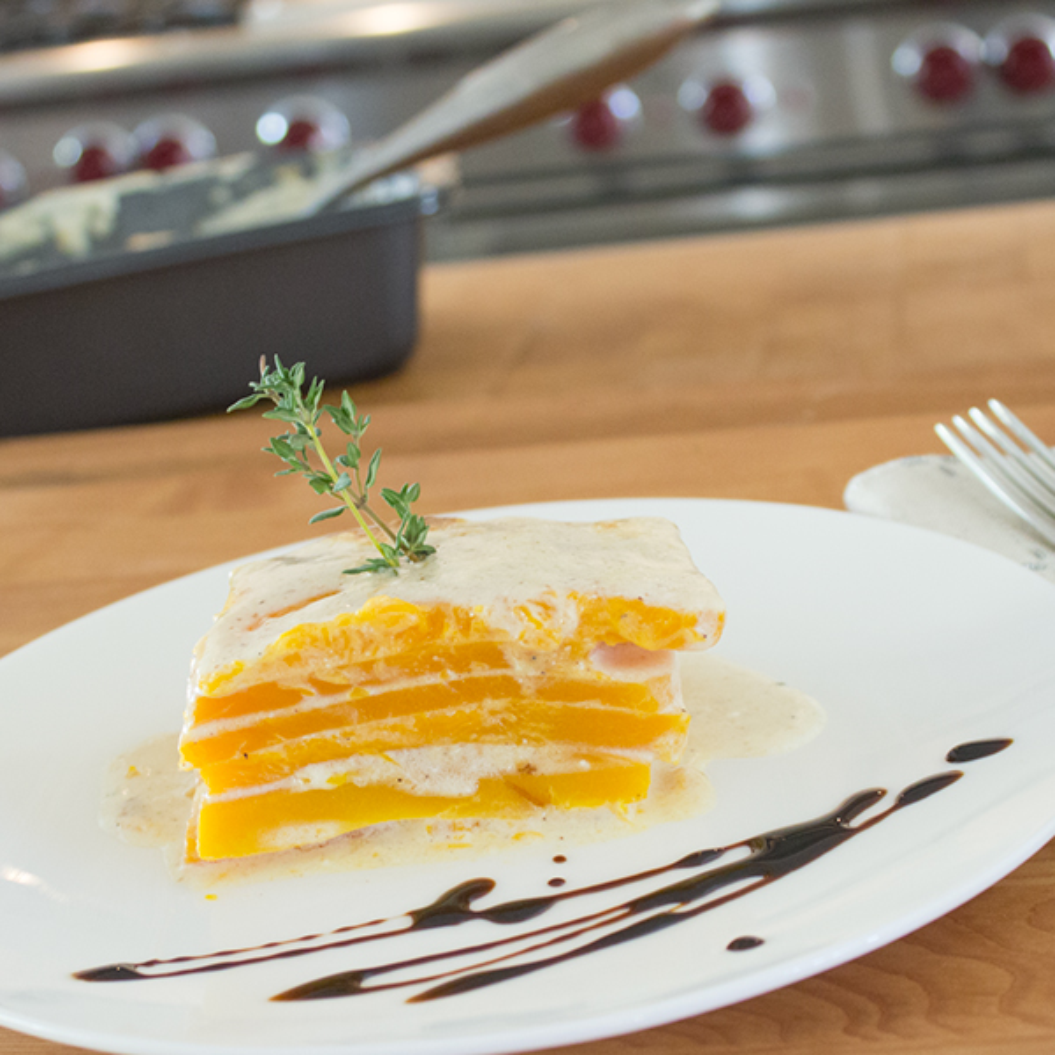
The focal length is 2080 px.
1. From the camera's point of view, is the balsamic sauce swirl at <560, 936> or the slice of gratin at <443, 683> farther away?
The slice of gratin is farther.
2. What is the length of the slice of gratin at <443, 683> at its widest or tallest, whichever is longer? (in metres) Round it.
It's about 0.11 m long.
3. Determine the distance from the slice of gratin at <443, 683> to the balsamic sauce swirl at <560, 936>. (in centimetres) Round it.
The distance is about 7 cm.
